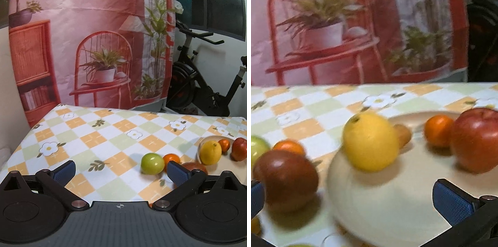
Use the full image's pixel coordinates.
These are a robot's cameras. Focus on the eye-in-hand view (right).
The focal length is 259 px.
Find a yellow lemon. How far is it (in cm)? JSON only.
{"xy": [370, 142], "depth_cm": 23.5}
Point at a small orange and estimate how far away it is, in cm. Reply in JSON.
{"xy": [438, 130], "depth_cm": 25.7}
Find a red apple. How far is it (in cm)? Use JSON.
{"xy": [482, 139], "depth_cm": 19.7}
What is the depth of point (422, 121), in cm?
30.3
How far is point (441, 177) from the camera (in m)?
0.235
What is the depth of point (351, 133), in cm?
24.0
